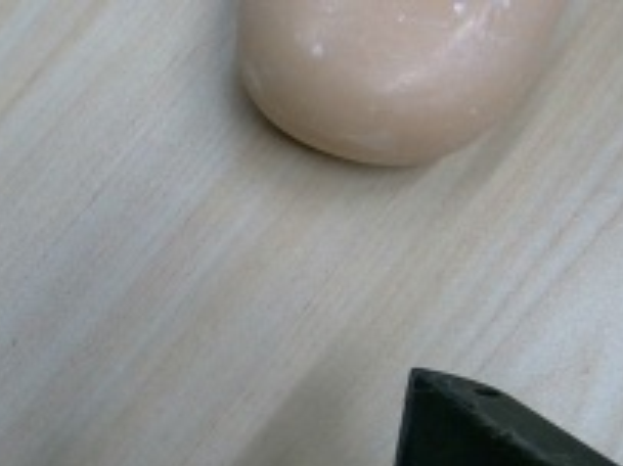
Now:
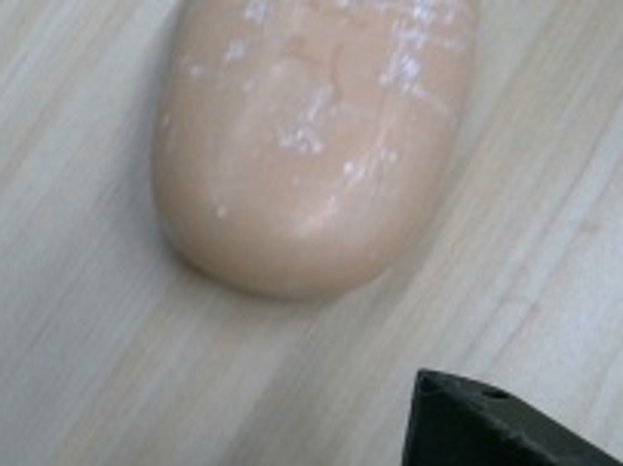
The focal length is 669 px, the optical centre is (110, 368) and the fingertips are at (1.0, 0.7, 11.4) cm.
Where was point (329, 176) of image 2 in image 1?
[438, 15]
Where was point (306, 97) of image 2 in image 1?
out of view
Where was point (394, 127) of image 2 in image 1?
out of view
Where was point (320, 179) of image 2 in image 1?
[428, 18]
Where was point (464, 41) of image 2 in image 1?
out of view
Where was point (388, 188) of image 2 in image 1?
[499, 34]
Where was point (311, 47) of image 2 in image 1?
out of view
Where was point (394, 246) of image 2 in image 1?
[499, 102]
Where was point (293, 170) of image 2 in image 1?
[399, 6]
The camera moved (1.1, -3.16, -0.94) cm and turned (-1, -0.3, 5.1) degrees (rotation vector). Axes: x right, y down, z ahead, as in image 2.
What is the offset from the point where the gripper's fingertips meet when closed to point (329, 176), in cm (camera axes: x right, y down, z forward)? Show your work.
In image 1: (438, 15)
Lens distortion: small
Without the rotation = (438, 15) rotated by (1, 0.3, -5.1) degrees = (412, -29)
Disparity in y = -29 - 176 = -205 px
Pixels from centre = -29 - 368 = -397 px
Depth = (focal length * move down - pixels from centre * move ahead) / disparity = (669 * (-3.16) - (-397) * (-0.94)) / (-205) = (-2114.04 - 373.18) / (-205) = -2487.22 / (-205) = 12.1 cm
Right of the camera = (x - centre x) * depth / focal length = (329 - 110) * 12.1 / 669 = 4.0 cm
Down from the camera = (y - centre y) * depth / focal length = (176 - 368) * 12.1 / 669 = -3.5 cm
Offset = (right, down, depth) - fingertips = (4.0, -3.5, 12.1) - (1.0, 0.7, 11.4) = (3.0, -4.2, 0.7) cm
Would closing now pinch that exact spot? no
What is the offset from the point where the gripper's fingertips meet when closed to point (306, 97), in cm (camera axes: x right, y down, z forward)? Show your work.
In image 1: out of view, so can't triangulate
Estimated depth ≈ 12.2 cm
Right of the camera = (x - centre x) * depth / focal length = (306 - 110) * 12.2 / 669 = 3.6 cm
Down from the camera = (y - centre y) * depth / focal length = (97 - 368) * 12.2 / 669 = -4.9 cm
Offset = (right, down, depth) - fingertips = (3.6, -4.9, 12.2) - (1.0, 0.7, 11.4) = (2.6, -5.6, 0.8) cm
Would closing now pinch that exact spot? no
